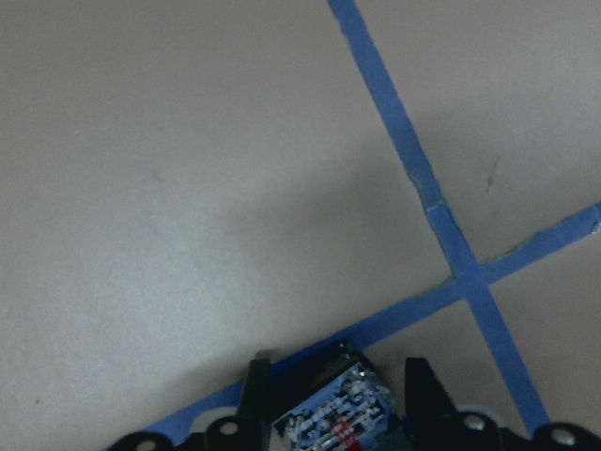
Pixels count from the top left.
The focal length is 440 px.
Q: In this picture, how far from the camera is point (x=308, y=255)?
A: The depth is 16 centimeters.
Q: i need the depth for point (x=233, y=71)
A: It's roughly 16 centimeters from the lens.
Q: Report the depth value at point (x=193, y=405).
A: It's 16 centimeters away.
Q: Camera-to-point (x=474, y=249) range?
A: Close to 17 centimeters.
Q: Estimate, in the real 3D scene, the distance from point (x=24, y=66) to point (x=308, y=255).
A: It's about 12 centimeters.
